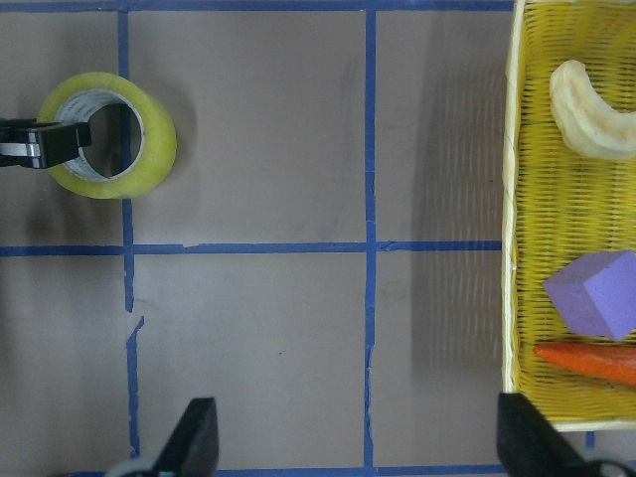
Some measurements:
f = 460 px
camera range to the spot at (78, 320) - 47 cm
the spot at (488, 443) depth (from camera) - 49 cm
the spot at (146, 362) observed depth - 47 cm
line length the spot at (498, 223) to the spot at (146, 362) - 39 cm
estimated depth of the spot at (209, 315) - 47 cm
